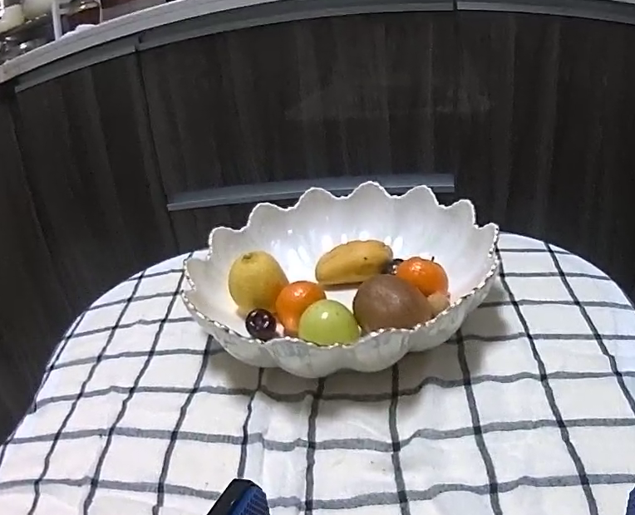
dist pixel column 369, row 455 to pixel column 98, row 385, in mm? Around 272 mm
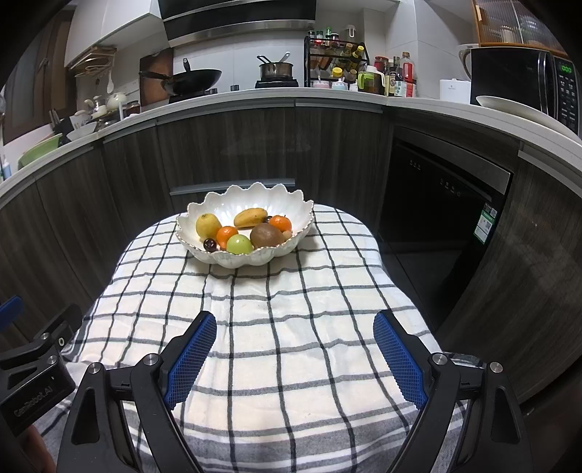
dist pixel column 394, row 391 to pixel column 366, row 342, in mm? Around 81 mm
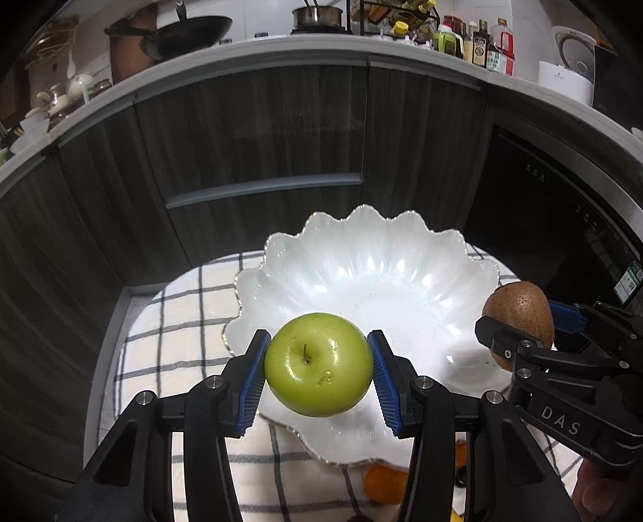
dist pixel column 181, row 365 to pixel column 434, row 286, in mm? Around 316 mm
